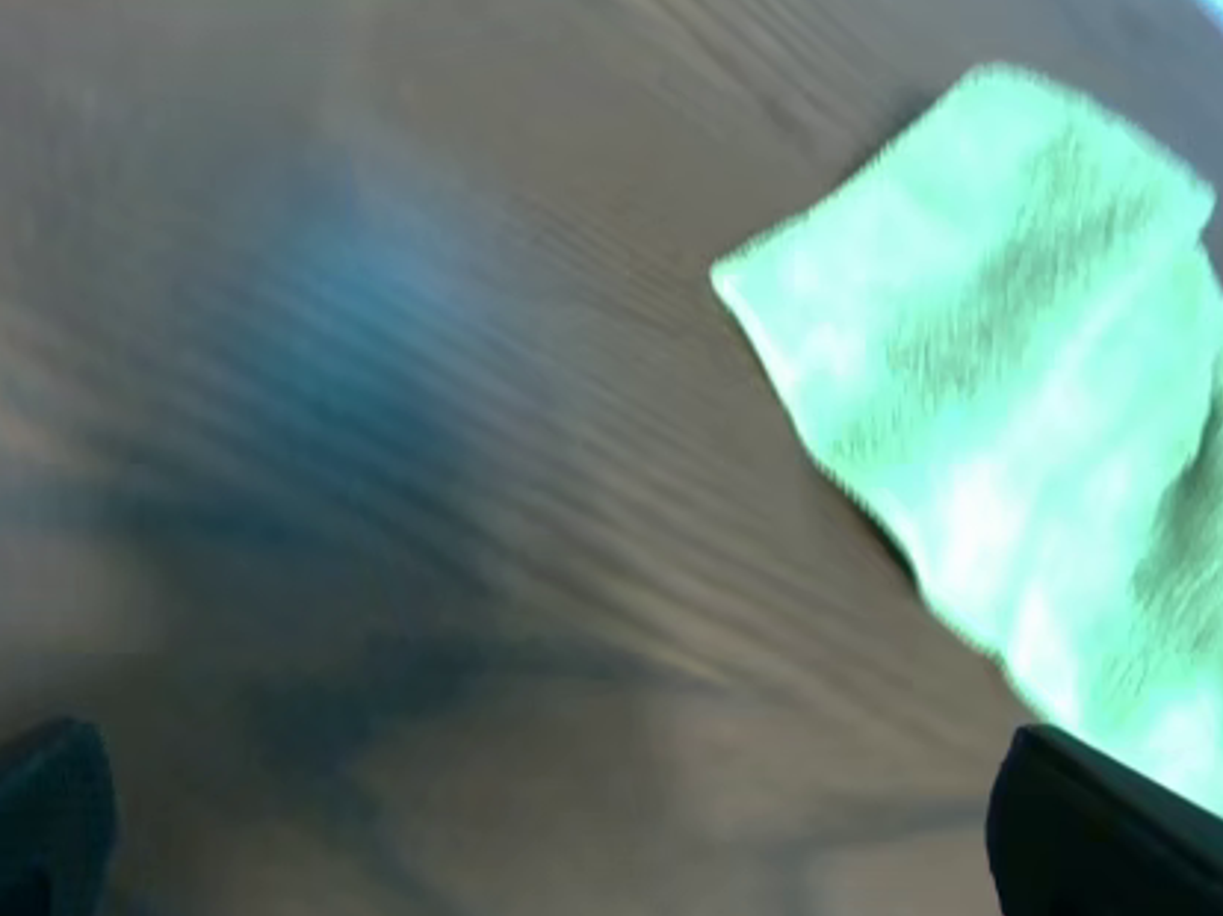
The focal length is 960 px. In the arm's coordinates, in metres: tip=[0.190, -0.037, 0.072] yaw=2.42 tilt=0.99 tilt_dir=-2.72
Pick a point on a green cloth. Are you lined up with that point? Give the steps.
Green cloth: pixel (985, 311)
Spot straight below the gripper: (267, 795)
Offset right in the picture ≈ 0.190 m
Offset up in the picture ≈ 0.138 m
Picture right, in the arm's axes = (cos(yaw), sin(yaw)) = (cos(2.42), sin(2.42)) = (-0.751, 0.661)
Picture up, in the arm's axes = (-sin(yaw), cos(yaw)) = (-0.661, -0.751)
Move = offset right × picture right + offset up × picture up = 0.190 × (-0.751, 0.661) + 0.138 × (-0.661, -0.751) = (-0.234, 0.022) m
Target = tip + move = (0.190, -0.037) + (-0.234, 0.022) = (-0.044, -0.015) m
Length of the move = √((-0.234)² + 0.022²) = 0.235 m
Lined up (within 0.02 m)? 0.235 ≥ 0.02, so no
